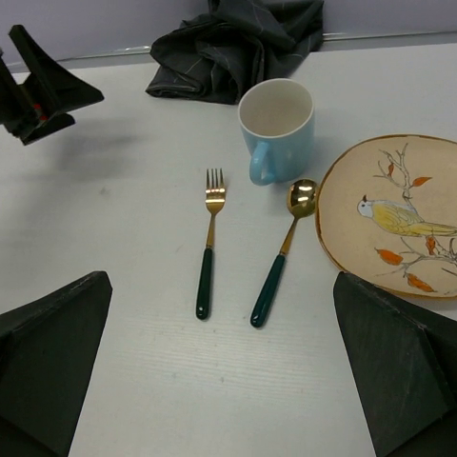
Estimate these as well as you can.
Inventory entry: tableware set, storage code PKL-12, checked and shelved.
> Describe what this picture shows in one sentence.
A fork, a spoon, a light blue mug, a plate painted with a bird and a crumpled dark cloth are on a white table, with dark gripper fingers at the edges.
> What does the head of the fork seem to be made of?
It seems to be made of gold-coloured metal.
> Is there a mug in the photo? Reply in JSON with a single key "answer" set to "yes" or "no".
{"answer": "yes"}
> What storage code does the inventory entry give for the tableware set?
PKL-12
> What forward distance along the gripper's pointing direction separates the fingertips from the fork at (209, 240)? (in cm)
About 20.4 cm
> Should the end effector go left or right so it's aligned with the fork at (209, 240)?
Left
